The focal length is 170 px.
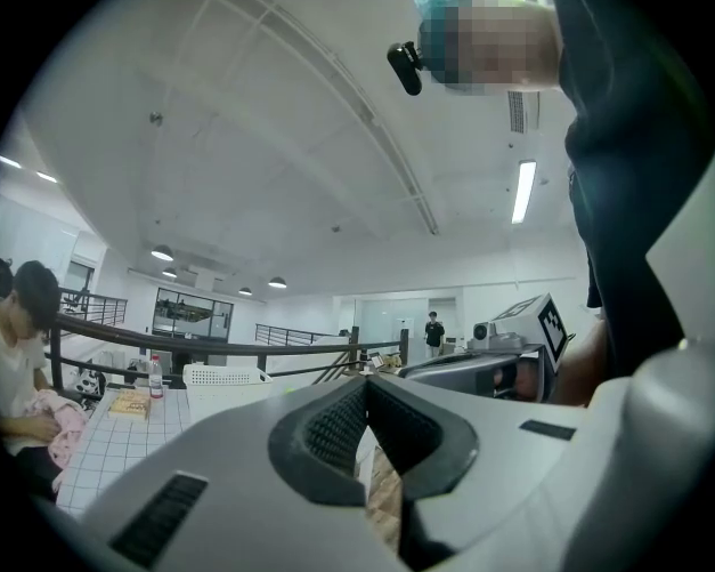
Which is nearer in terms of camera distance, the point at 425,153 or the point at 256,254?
the point at 425,153

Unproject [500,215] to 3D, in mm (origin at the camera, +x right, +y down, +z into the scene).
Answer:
(2775, -1395, 2638)

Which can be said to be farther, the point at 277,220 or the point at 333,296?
the point at 333,296

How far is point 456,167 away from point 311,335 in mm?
5503

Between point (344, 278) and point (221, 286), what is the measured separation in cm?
529.1

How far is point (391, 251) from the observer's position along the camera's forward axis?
410.0cm

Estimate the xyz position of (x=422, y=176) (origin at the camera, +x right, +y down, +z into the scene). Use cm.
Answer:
(94.5, -161.1, 218.2)

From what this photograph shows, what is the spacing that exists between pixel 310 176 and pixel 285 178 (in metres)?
0.53

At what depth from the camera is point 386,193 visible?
286.6 cm

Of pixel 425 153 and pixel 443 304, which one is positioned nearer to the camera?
pixel 425 153

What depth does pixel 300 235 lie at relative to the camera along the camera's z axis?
441.1 cm

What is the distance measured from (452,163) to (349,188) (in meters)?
1.73

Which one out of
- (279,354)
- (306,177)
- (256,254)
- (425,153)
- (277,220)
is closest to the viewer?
(279,354)

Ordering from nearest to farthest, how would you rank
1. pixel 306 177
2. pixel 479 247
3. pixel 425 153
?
pixel 425 153 → pixel 306 177 → pixel 479 247

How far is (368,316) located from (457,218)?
4150mm

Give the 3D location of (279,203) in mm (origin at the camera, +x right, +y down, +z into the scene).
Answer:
(-1630, -1726, 3249)

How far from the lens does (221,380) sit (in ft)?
2.06

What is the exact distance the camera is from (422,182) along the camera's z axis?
227.5 cm

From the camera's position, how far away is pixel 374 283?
4.19 metres

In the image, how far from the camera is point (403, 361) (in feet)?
10.95

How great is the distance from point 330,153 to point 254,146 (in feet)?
3.77

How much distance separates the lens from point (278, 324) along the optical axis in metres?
6.21

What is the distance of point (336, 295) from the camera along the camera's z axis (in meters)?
4.92
